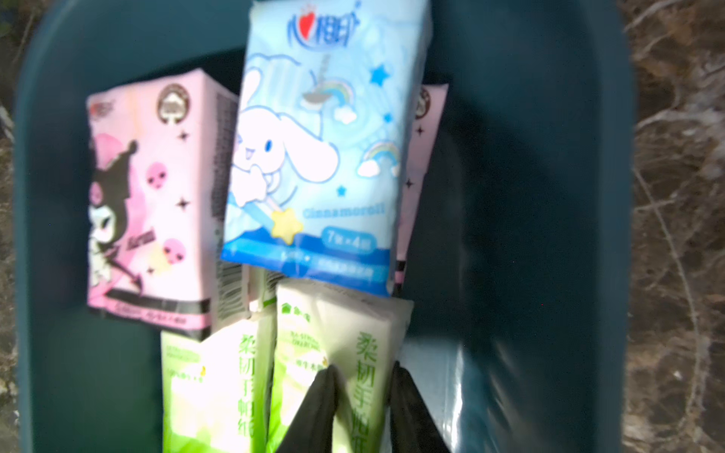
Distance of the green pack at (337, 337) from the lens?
8.5cm.
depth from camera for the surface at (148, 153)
7.6cm.
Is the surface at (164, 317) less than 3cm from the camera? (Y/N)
N.
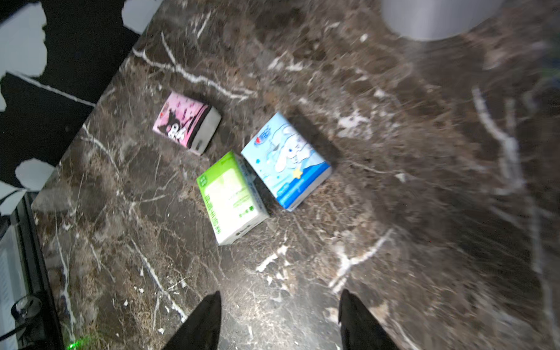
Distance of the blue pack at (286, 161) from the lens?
19.1cm.
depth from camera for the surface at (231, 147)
25.3cm.
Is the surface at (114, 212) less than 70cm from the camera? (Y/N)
Y.
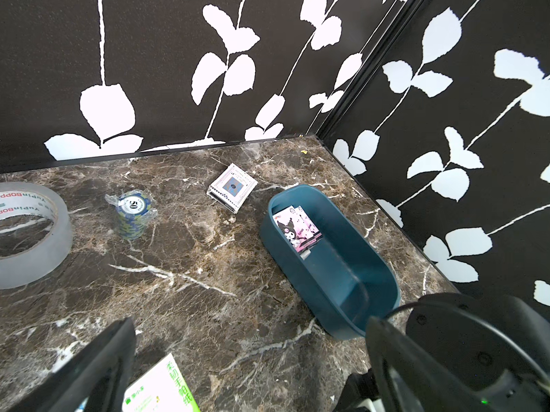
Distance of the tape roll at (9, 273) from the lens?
20.4cm.
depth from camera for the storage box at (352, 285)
45.8cm.
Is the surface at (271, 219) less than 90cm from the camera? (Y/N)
Y.
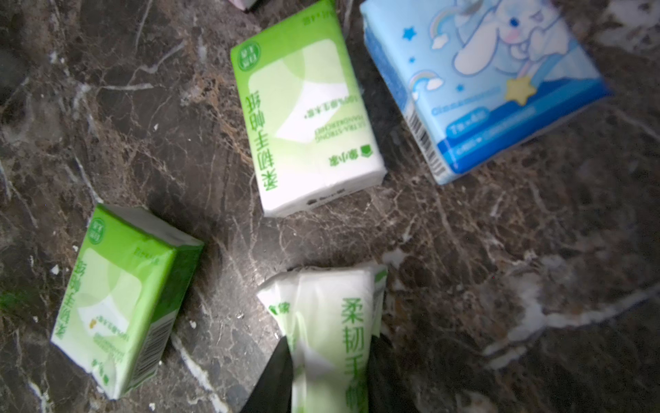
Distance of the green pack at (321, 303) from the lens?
8.3cm.
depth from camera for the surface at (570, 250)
9.3cm.
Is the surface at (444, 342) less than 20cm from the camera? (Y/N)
Y.
